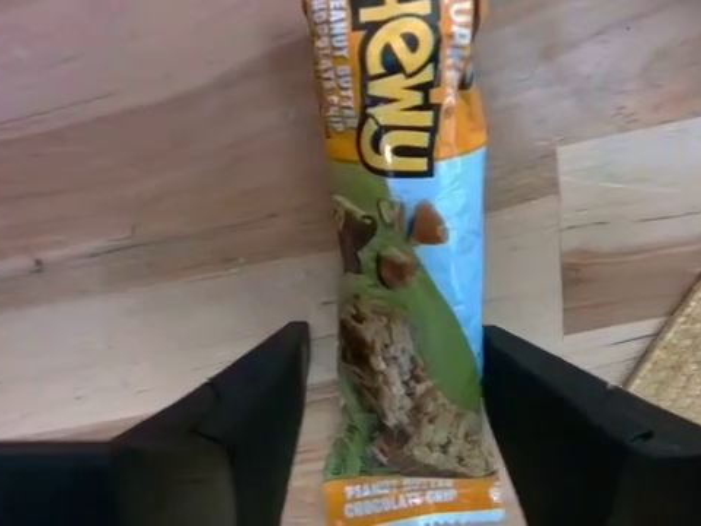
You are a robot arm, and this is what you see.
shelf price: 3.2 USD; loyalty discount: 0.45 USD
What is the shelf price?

3.2 USD

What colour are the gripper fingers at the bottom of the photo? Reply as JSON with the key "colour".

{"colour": "black"}

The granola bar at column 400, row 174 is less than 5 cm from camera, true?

No.

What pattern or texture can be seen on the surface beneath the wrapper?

Wood grain

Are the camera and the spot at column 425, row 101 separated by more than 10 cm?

No.

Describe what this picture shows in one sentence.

A wrapped chewy peanut butter chocolate chip granola bar lies on a wooden surface between two black gripper fingers.

